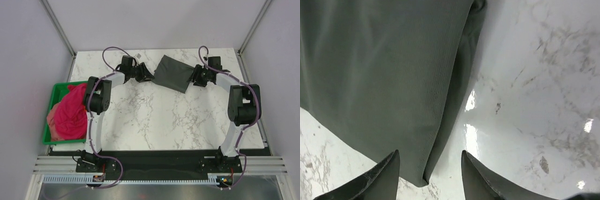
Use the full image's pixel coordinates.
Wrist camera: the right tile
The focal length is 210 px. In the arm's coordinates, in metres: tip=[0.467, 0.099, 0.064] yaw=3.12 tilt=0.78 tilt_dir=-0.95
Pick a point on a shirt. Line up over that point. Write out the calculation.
Shirt: pixel (374, 68)
Where the gripper would land: (459, 138)
Error right in the picture ≈ -0.063 m
Error up in the picture ≈ 0.061 m
Picture right, in the arm's axes = (cos(yaw), sin(yaw)) = (cos(3.12), sin(3.12)) = (-1.000, 0.022)
Picture up, in the arm's axes = (-sin(yaw), cos(yaw)) = (-0.022, -1.000)
Move = error right × picture right + error up × picture up = -0.063 × (-1.000, 0.022) + 0.061 × (-0.022, -1.000) = (0.062, -0.062) m
New position = tip + move = (0.467, 0.099) + (0.062, -0.062) = (0.529, 0.037) m
Distance to move = √(0.062² + (-0.062)²) = 0.088 m
Lined up before the move (within 0.02 m)? 0.088 ≥ 0.02, so no
